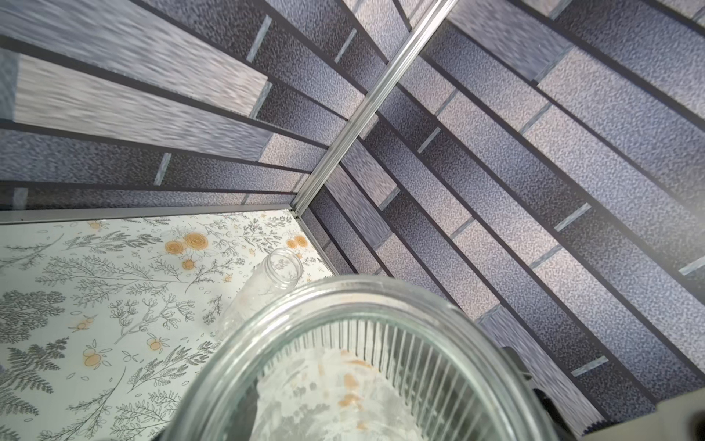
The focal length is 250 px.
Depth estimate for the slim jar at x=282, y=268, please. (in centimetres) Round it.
33
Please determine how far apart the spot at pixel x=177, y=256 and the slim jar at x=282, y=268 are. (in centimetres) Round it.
23
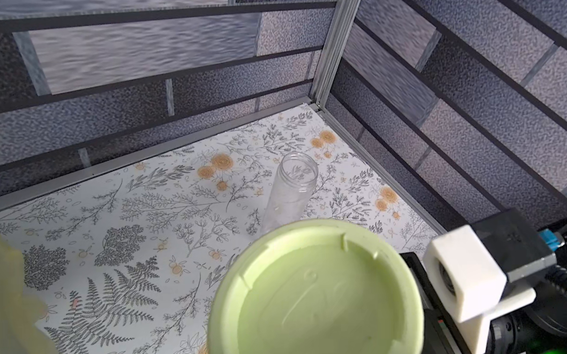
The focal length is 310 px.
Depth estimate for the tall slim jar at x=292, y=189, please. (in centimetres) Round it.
42
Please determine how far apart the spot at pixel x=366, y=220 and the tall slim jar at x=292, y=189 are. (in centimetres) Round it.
27
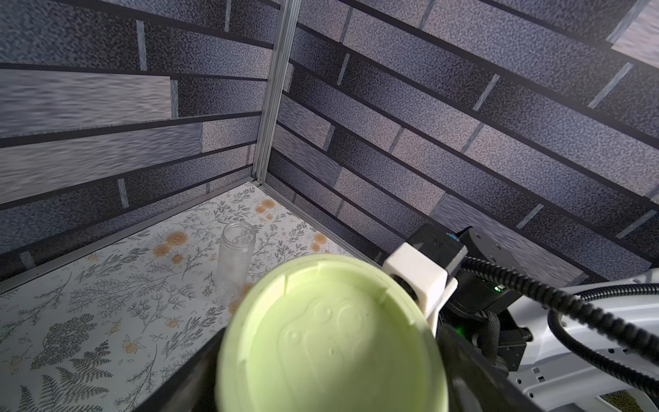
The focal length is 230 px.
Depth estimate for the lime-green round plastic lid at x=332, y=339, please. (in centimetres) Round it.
9
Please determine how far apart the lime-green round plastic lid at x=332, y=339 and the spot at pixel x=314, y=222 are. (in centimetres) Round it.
71
